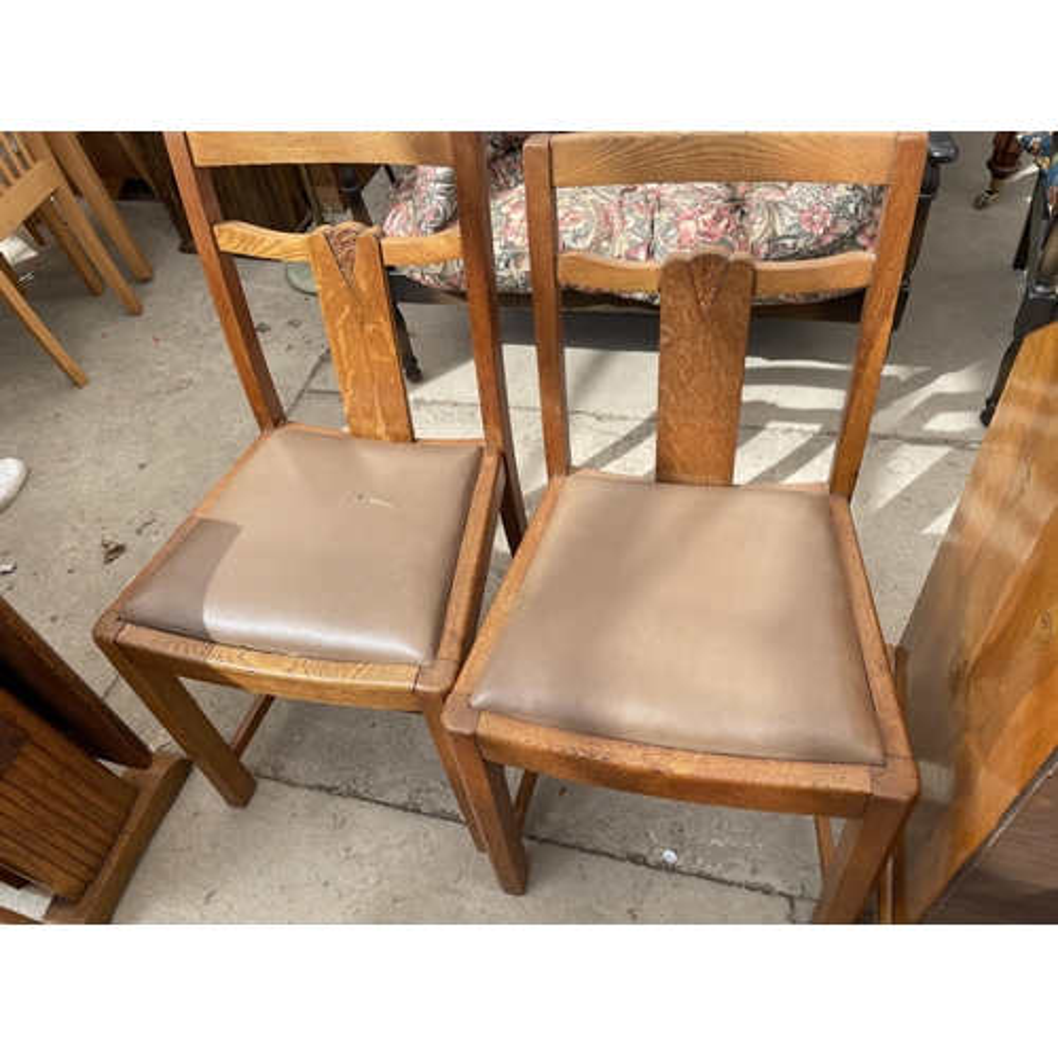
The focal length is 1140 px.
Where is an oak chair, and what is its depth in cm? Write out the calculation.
Location: (692, 553)
Opposite edges: (686, 794), (724, 134)
Apparent size = sqrt((724 - 686)^2 + (794 - 134)^2) = 661 px
True size: about 70.6 cm
Distance from the camera = focal length * true size / apparent size = 1140 * 70.6 / 661 = 121.8 cm
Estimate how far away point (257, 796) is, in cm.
162.7
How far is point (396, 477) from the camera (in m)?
1.434
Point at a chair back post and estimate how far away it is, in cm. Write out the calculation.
Location: (485, 301)
Opposite edges: (464, 132), (523, 530)
Apparent size = sqrt((523 - 464)^2 + (530 - 132)^2) = 402 px
True size: about 47.0 cm
Distance from the camera = focal length * true size / apparent size = 1140 * 47.0 / 402 = 133.3 cm
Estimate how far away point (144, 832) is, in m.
1.576
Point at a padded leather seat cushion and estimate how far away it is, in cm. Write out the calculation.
Location: (686, 627)
Opposite edges: (517, 602), (860, 657)
Apparent size = sqrt((860 - 517)^2 + (657 - 602)^2) = 347 px
True size: about 37.3 cm
Distance from the camera = focal length * true size / apparent size = 1140 * 37.3 / 347 = 122.5 cm
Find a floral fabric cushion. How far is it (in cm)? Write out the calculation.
Location: (637, 219)
Opposite edges: (384, 219), (874, 223)
Apparent size = sqrt((874 - 384)^2 + (223 - 219)^2) = 490 px
True size: about 85.6 cm
Distance from the camera = focal length * true size / apparent size = 1140 * 85.6 / 490 = 199.2 cm
